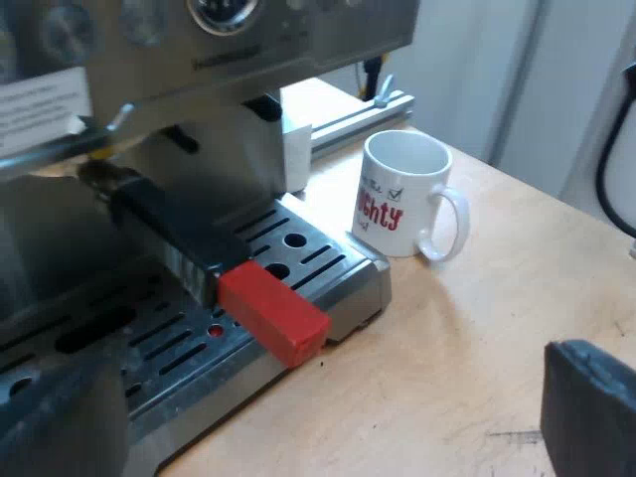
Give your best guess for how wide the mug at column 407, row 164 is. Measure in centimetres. Around 9.9 centimetres, I'd say.
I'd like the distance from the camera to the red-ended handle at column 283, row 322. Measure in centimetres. Around 22.8 centimetres.
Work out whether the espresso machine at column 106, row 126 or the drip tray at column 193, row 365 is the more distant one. I think the drip tray.
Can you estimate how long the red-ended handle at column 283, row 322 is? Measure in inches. 1.9 inches end to end.
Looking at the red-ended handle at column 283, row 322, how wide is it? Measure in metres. That'd be about 0.023 metres.
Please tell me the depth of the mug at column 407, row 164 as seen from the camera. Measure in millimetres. Its depth is about 593 millimetres.
